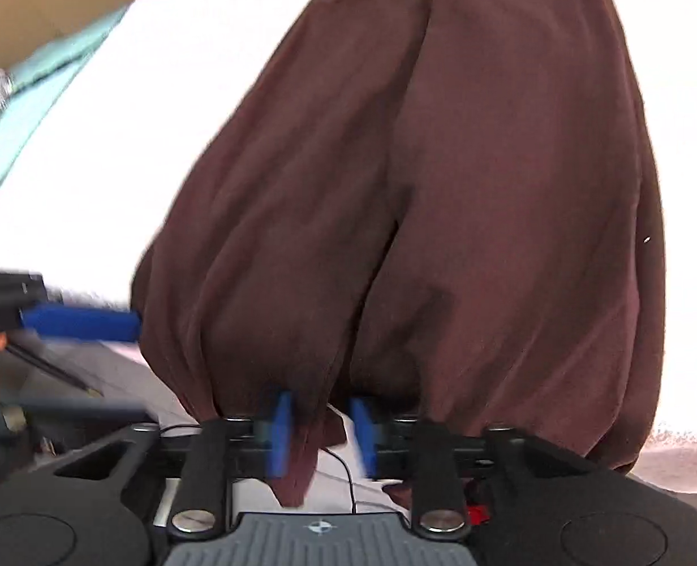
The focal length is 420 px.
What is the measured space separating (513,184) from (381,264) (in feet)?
0.162

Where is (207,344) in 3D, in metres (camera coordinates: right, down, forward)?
(-0.049, 0.021, 0.137)

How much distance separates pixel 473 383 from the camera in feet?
0.362

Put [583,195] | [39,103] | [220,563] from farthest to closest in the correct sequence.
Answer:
[39,103]
[583,195]
[220,563]

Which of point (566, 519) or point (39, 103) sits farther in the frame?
point (39, 103)

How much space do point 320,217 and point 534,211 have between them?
0.070 metres

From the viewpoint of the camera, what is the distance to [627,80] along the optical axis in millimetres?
129

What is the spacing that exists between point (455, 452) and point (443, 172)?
0.291 ft

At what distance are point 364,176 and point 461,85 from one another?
0.057m

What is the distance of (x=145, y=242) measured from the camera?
208 mm

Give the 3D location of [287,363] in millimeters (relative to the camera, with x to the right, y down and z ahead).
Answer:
(-19, 25, 128)

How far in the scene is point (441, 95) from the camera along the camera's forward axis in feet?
0.484

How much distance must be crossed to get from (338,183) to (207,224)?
5.7cm

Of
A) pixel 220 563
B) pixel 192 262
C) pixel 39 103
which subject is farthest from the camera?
pixel 39 103

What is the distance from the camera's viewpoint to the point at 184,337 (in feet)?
0.481

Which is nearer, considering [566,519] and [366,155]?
[566,519]

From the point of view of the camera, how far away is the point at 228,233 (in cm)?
15.7

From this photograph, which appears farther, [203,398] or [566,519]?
[203,398]

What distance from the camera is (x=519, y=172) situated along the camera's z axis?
0.398 feet

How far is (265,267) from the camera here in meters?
0.137

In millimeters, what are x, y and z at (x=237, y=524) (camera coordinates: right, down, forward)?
(-16, 36, 52)

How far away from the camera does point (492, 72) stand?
0.468 feet

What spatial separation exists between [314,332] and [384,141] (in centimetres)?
7.7
